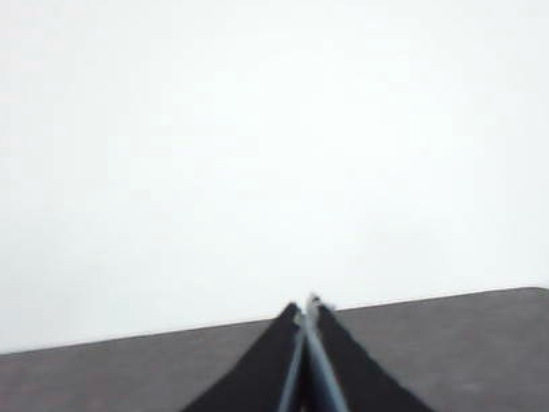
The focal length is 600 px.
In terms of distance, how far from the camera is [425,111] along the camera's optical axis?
0.682 meters

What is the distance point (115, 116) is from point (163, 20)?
0.114 m

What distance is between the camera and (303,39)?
0.656 m

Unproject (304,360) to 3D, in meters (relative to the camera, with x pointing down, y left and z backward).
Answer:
(0.028, -0.005, -0.109)

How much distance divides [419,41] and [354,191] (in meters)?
0.185

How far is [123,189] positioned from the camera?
2.270ft

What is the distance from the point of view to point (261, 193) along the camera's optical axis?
2.306ft

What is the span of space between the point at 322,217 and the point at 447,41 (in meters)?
0.246

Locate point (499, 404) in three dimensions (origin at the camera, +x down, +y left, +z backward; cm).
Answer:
(20.2, -22.9, -60.8)

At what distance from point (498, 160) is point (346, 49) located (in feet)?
0.738

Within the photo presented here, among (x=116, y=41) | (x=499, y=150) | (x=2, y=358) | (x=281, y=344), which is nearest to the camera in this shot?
(x=281, y=344)

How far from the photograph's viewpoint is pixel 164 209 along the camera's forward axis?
70.4cm

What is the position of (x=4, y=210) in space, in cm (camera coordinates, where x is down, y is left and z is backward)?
(0.5, 29.8, -69.7)

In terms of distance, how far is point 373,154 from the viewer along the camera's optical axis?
69.4 centimetres

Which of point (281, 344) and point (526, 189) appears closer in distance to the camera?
point (281, 344)

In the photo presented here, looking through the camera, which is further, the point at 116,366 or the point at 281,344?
the point at 116,366

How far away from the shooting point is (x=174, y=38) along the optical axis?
2.116 feet

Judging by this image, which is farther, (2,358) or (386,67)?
(2,358)

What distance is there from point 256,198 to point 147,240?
137 mm

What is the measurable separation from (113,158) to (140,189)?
0.147 feet

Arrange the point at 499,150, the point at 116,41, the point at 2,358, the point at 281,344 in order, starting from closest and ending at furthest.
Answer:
1. the point at 281,344
2. the point at 116,41
3. the point at 499,150
4. the point at 2,358

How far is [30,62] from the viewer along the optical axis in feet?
2.099

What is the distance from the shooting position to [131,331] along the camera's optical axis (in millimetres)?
769
